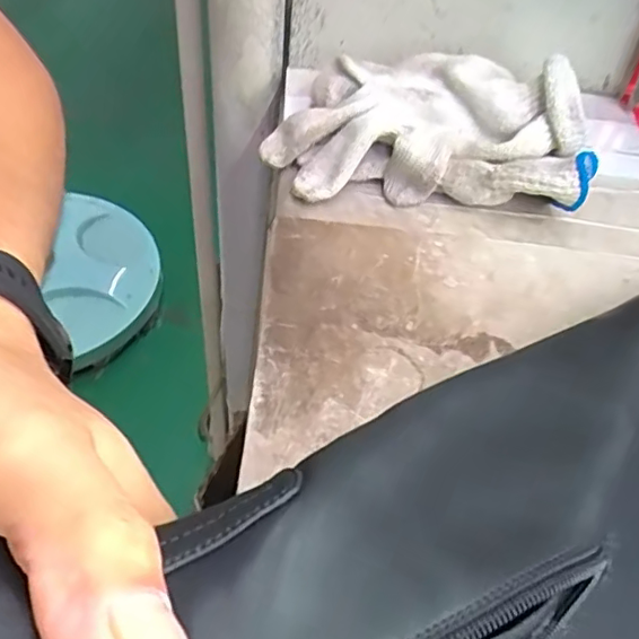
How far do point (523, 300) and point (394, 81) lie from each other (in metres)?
0.154

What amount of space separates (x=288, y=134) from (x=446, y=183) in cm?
10.0

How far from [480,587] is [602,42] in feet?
1.478

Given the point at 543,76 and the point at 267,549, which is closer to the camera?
the point at 267,549

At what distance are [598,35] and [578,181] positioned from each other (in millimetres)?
188

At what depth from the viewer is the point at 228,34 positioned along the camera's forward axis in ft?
1.382

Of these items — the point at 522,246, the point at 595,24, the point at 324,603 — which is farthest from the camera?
the point at 595,24

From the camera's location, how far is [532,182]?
347 millimetres

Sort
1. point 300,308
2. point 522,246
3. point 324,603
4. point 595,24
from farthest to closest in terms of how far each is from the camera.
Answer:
point 595,24 > point 522,246 > point 300,308 > point 324,603

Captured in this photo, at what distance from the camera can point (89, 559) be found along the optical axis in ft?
0.376

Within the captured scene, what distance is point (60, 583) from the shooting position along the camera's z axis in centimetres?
11.2

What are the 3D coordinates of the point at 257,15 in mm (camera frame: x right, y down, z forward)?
(-39, -193, 411)

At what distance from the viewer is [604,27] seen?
1.463ft

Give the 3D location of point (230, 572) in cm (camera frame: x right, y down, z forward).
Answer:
(-1.9, 5.3, 13.6)

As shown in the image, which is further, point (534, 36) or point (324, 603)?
point (534, 36)

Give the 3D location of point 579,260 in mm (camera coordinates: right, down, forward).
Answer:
(142, -32, 354)

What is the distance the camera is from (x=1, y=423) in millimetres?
137

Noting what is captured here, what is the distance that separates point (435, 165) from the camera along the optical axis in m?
0.346

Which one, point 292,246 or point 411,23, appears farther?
point 411,23

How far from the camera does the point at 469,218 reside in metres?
0.367

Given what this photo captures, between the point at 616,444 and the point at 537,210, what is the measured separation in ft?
0.668

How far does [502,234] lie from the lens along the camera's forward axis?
0.361m

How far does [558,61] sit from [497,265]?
0.128 meters
